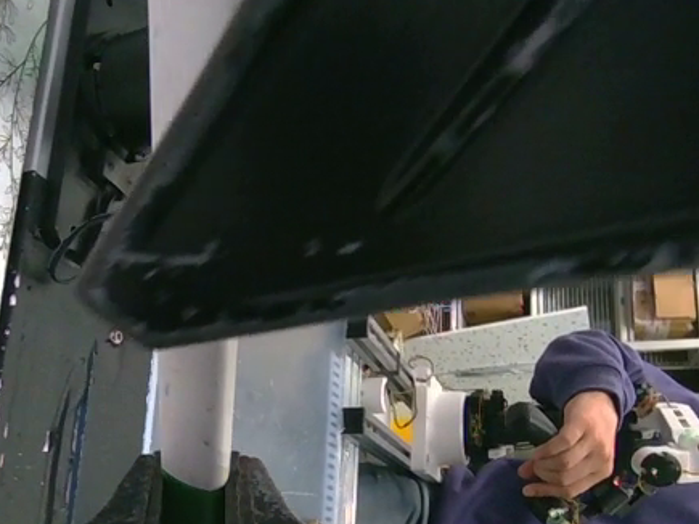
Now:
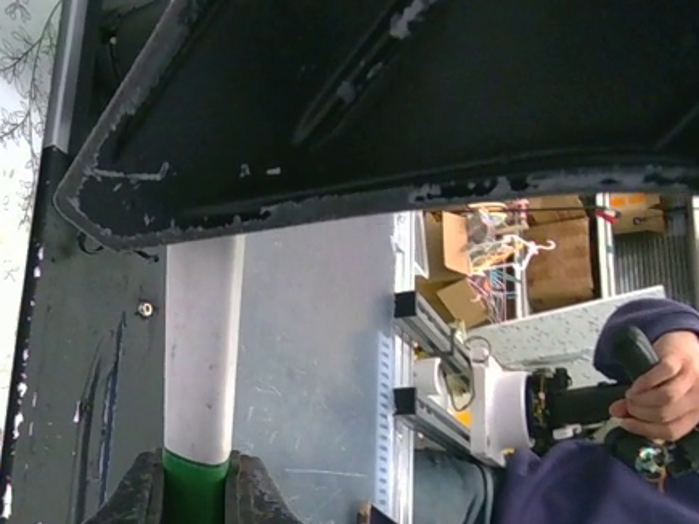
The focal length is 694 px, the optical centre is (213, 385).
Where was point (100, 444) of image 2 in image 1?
[68, 473]
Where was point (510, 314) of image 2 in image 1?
[444, 325]
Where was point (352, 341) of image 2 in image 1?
[307, 362]
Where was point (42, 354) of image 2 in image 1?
[15, 384]
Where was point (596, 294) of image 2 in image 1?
[526, 311]
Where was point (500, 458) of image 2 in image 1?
[437, 474]
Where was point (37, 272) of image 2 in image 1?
[13, 300]
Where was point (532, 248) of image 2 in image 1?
hidden
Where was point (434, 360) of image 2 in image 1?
[381, 379]
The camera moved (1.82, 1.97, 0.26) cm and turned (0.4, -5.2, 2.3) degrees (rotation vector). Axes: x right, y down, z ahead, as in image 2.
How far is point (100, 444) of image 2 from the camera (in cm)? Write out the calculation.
In image 1: (68, 473)
Lens distortion: small
Corrected for the turn = (68, 473) rotated by (-0.4, 5.2, -2.3) degrees = (136, 481)
Disparity in y = 481 − 444 = 37 px
Pixels from centre = 481 − 385 = 96 px
Depth = (focal length × move down − pixels from centre × move ahead) ÷ disparity = (694 × 1.97 − 96 × 0.26) ÷ 37 = (1367.18 − 24.96) ÷ 37 = 1342.22 ÷ 37 = 36.3 cm
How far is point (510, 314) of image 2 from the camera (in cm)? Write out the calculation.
In image 1: (444, 325)
Lens distortion: small
Corrected for the turn = (444, 325) rotated by (-0.4, 5.2, -2.3) degrees = (514, 317)
Disparity in x = 514 − 510 = 4 px, too small to triangulate
Depth by eye ≈ 322.8 cm
